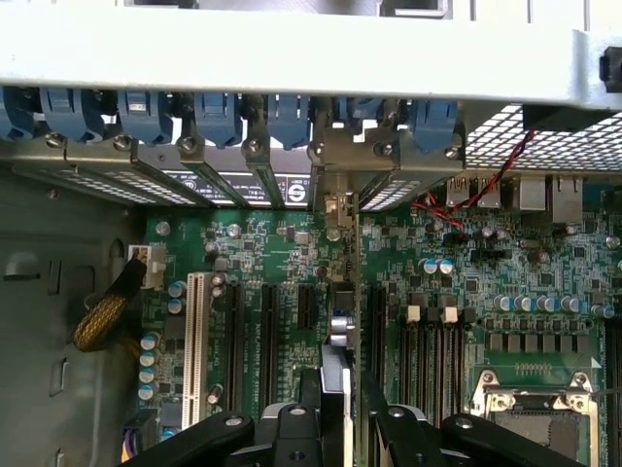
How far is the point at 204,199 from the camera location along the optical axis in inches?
7.98

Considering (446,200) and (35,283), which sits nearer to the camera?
(35,283)

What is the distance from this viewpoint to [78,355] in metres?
0.172

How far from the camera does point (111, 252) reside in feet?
0.655

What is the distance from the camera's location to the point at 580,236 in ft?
0.753

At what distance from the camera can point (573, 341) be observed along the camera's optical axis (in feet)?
0.731

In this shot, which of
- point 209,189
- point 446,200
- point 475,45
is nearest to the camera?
point 475,45

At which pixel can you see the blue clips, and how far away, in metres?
[290, 112], 0.103 metres

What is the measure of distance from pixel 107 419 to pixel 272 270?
11.6 cm

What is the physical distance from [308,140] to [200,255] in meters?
0.134

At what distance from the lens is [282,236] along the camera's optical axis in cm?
22.6

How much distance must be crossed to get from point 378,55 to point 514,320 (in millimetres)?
202

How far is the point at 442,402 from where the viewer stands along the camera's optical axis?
0.722 ft

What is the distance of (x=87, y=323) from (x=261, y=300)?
93mm

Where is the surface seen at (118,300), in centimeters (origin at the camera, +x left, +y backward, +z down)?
(8.1, -15.9, 2.6)

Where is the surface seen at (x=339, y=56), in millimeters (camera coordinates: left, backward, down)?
(-6, -76, -36)

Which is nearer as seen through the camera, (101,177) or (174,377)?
(101,177)

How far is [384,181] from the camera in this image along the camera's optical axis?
0.442ft

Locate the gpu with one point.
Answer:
[335, 336]
